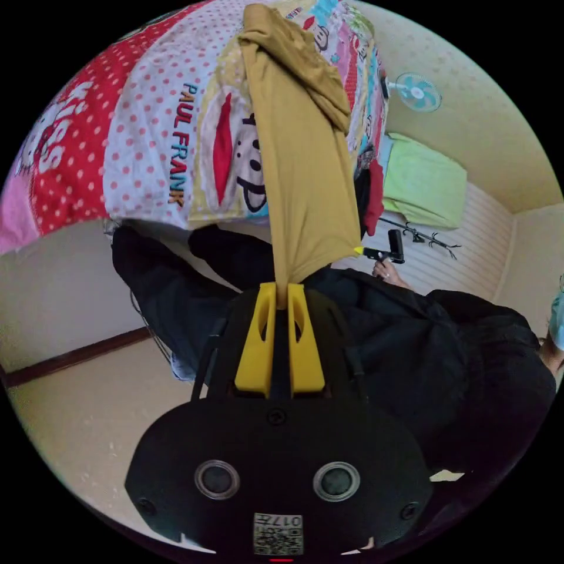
Estimate the distance between the camera and the spot at pixel (390,192). Tell me briefly. Close to 141.1 cm.
Is the spot at pixel (228,202) or the spot at pixel (215,259) the nearer one? Tell me briefly. The spot at pixel (228,202), it seems.
I want to know how far the spot at pixel (254,155) is from the camera. Tell me briefly. Roughly 19.9 cm from the viewpoint.
Depth reading at the spot at pixel (388,198)? Answer in a sentence. It's about 150.2 cm away.
